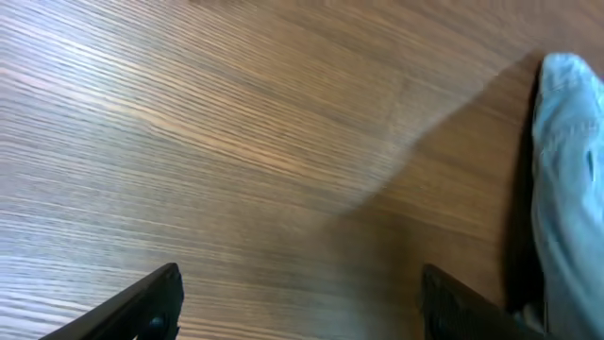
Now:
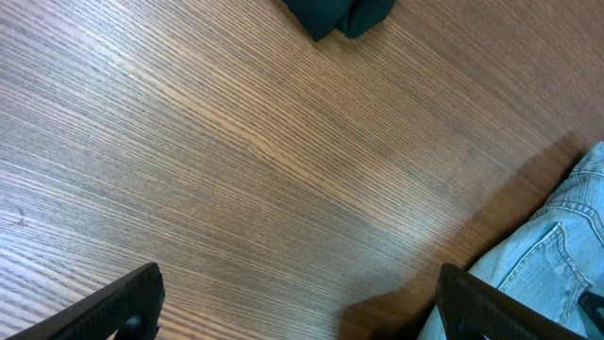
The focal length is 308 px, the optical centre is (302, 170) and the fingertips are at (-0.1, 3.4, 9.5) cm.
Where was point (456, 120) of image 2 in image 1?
[379, 50]
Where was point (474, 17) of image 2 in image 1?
out of view
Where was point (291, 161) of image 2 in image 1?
[193, 132]
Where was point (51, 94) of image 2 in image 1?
out of view
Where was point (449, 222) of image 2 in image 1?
[397, 165]
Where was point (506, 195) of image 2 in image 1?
[459, 124]
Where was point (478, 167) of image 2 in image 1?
[419, 99]
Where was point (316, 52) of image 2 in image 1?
[190, 4]
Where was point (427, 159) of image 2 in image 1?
[354, 100]
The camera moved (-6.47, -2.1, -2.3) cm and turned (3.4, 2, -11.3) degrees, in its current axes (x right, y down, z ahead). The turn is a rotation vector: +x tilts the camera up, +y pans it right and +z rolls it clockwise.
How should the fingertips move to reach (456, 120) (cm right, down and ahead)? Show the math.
In image 1: (379, 50)
Lens distortion: small
Corrected for the turn = (379, 50) rotated by (-3.4, -2, 11.3) degrees = (386, 87)
Shift in x = 386 − 456 = -70 px
Pixels from centre = 386 − 302 = 84 px
Depth = (focal length × move right − pixels from centre × move ahead) / shift = (308 × (-6.47) − 84 × (-2.3)) / (-70) = (-1992.76 − (-193.2)) / (-70) = -1799.56 / (-70) = 25.7 cm
Right of the camera ≈ 13.0 cm
Down from the camera ≈ -4.3 cm
From the fingertips = (right, down, depth) − fingertips = (13.0, -4.3, 25.7) − (-0.1, 3.4, 9.5) = (13.1, -7.7, 16.2) cm
If I closed now, would that point be between the fingertips? no
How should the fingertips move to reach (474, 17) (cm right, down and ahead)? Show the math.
In image 1: out of view, so can't triangulate
Depth ≈ 24.4 cm
Right of the camera ≈ 13.8 cm
Down from the camera ≈ -12.3 cm
From the fingertips = (right, down, depth) − fingertips = (13.8, -12.3, 24.4) − (-0.1, 3.4, 9.5) = (13.9, -15.7, 14.9) cm
If I closed now, would that point be between the fingertips? no
